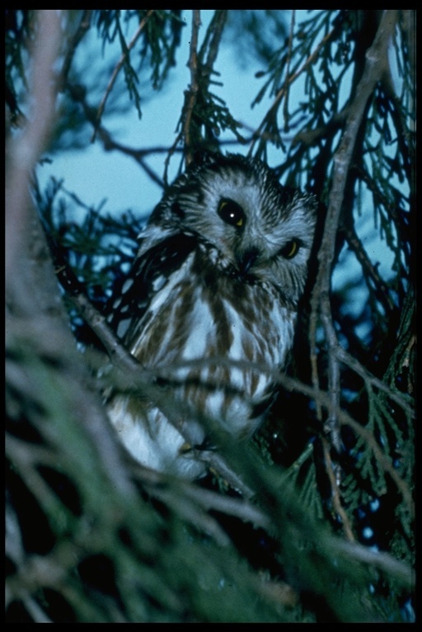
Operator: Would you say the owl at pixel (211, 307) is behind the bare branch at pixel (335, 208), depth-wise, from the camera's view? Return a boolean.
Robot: True
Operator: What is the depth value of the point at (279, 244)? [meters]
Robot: That's 0.584 meters.
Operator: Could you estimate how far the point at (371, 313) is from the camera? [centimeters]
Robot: Close to 53.2 centimeters.
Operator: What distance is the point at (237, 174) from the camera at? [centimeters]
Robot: 57.1 centimeters or so.
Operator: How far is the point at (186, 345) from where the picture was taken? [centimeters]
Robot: Its depth is about 51.3 centimeters.
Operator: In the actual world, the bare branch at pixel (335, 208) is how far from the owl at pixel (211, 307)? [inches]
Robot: About 4.0 inches, straight-line.
